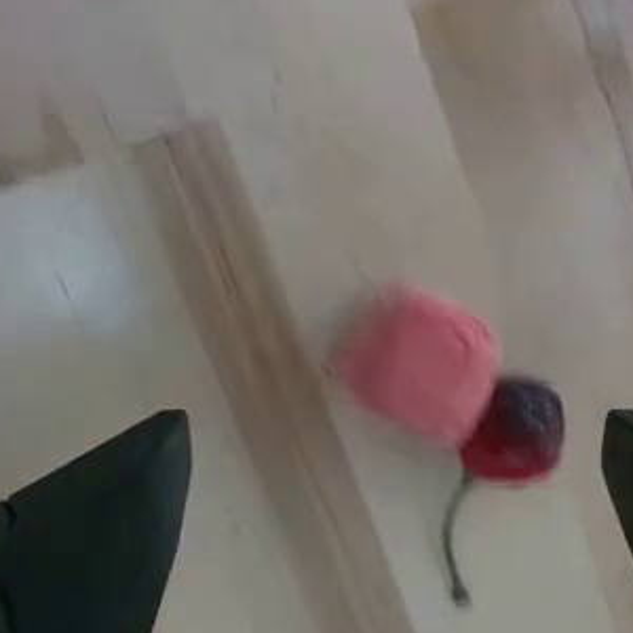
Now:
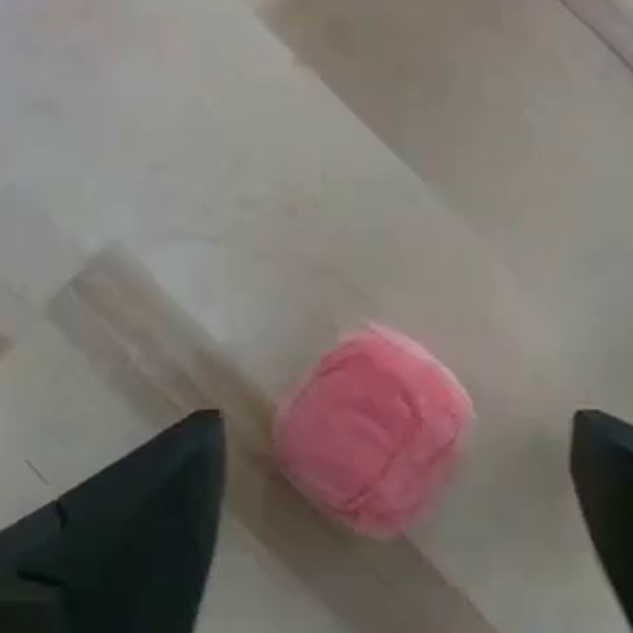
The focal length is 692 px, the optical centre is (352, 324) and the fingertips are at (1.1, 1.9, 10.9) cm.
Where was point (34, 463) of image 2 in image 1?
[60, 271]
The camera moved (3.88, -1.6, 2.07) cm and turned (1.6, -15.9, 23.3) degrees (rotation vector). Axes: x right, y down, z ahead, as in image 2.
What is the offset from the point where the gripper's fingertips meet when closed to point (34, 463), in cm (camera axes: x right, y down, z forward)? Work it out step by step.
Match in image 1: (60, 271)
Lens distortion: small
Without the rotation = (60, 271) rotated by (-1.6, 15.9, -23.3) degrees = (269, 367)
Parallax in x = 269 - 34 = 235 px
Pixels from centre = 269 - 352 = -83 px
Depth = (focal length * move right - pixels from centre * move ahead) / parallax = (692 * 3.88 - (-83) * 2.07) / 235 = (2684.96 - (-171.81)) / 235 = 2856.77 / 235 = 12.2 cm
Right of the camera = (x - centre x) * depth / focal length = (34 - 352) * 12.2 / 692 = -5.6 cm
Down from the camera = (y - centre y) * depth / focal length = (463 - 324) * 12.2 / 692 = 2.5 cm
Offset = (right, down, depth) - fingertips = (-5.6, 2.5, 12.2) - (1.1, 1.9, 10.9) = (-6.7, 0.6, 1.3) cm
Is that point where the fingertips would close? no
